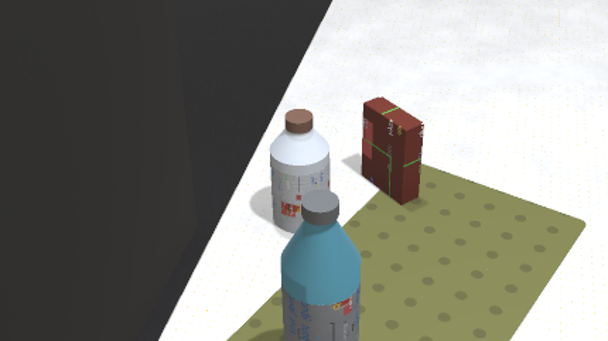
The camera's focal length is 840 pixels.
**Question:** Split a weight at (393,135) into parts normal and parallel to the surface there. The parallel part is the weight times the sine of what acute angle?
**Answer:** 90 deg

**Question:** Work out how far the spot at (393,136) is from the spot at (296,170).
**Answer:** 0.126 m

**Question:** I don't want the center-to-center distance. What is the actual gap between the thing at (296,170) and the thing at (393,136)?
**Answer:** 0.071 m

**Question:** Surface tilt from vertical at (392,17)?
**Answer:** 90 deg

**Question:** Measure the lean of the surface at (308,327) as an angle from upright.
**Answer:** 0 deg

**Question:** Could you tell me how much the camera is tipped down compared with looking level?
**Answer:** 36 deg

